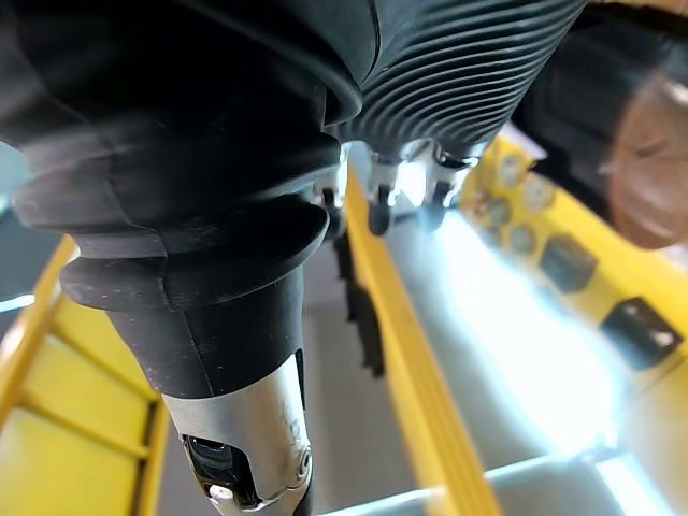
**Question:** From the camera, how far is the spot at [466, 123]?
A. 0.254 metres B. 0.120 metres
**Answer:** B

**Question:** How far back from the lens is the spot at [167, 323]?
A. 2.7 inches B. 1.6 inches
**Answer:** A

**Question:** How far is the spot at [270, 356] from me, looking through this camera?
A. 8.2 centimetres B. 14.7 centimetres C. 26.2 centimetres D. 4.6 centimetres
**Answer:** A

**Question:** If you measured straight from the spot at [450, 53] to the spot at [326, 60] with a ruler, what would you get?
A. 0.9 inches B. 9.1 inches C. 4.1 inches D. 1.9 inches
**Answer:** D

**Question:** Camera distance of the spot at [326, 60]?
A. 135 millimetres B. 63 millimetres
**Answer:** B

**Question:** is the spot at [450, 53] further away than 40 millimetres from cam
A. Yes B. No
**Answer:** A

